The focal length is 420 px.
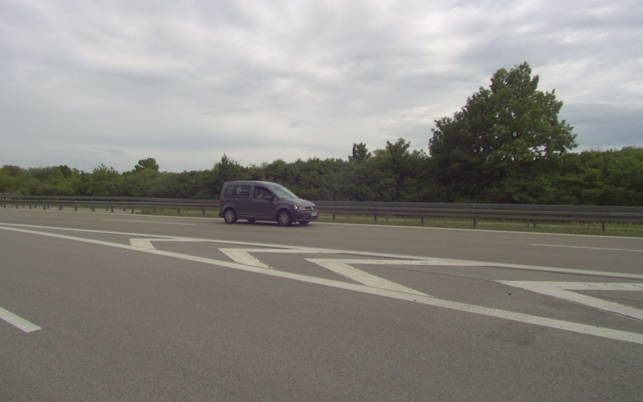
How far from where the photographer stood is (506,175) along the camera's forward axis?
36109 millimetres

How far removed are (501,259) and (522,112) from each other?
29561 millimetres

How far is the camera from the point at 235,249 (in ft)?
32.4

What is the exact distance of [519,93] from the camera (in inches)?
1450

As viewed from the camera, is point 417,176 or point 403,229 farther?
point 417,176

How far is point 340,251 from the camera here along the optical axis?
9702mm

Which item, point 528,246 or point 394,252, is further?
point 528,246

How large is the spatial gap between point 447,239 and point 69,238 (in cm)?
1111

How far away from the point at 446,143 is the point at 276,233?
26.8 metres

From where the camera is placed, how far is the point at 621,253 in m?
10.0

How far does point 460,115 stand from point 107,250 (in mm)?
32992

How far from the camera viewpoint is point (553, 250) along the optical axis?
10.5 meters

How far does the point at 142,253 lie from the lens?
9.39m

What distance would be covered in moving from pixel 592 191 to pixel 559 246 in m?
23.3

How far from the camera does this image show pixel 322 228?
16.1 meters

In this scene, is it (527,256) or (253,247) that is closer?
(527,256)

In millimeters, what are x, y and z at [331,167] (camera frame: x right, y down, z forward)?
(931, -3336, 43780)

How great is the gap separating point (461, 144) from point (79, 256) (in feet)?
108

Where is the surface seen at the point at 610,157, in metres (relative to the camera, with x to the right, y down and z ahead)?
(21.24, -3.15, 33.51)

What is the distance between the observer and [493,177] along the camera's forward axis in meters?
36.6

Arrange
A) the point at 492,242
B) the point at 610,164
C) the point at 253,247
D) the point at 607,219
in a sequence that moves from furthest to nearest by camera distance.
1. the point at 610,164
2. the point at 607,219
3. the point at 492,242
4. the point at 253,247

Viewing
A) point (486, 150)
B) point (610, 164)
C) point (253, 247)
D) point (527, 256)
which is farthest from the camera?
point (486, 150)

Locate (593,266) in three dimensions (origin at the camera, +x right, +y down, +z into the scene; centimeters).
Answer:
(485, 113, 820)
